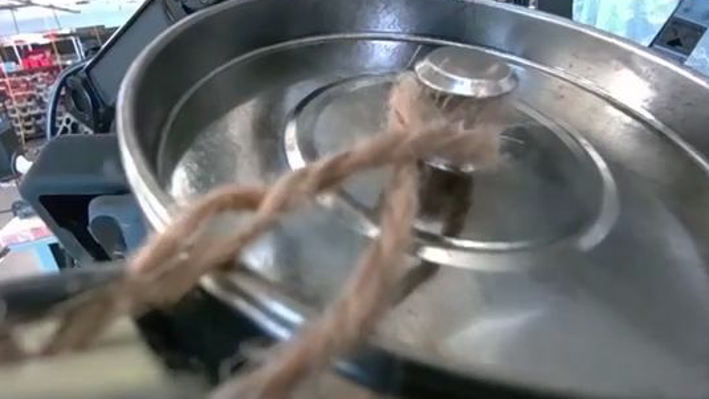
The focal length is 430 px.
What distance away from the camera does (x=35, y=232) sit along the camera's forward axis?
4.422ft

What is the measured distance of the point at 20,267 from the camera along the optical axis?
9.204 feet

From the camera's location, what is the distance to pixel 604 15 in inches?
85.18

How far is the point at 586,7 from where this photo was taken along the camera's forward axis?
2253mm

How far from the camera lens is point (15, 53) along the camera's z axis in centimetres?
415.0

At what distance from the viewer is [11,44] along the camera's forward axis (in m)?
4.115
